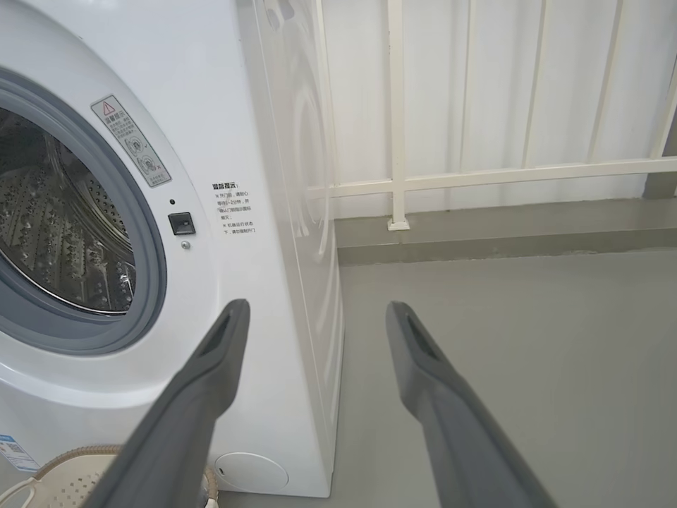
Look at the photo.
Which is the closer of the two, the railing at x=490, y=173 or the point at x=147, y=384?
The point at x=147, y=384
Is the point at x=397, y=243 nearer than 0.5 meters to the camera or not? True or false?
False
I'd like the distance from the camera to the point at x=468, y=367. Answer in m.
About 0.729 meters
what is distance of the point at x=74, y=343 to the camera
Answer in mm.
About 406 millimeters
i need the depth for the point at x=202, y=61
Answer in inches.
About 9.3 inches
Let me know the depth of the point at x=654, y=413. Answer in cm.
About 60.3 centimeters
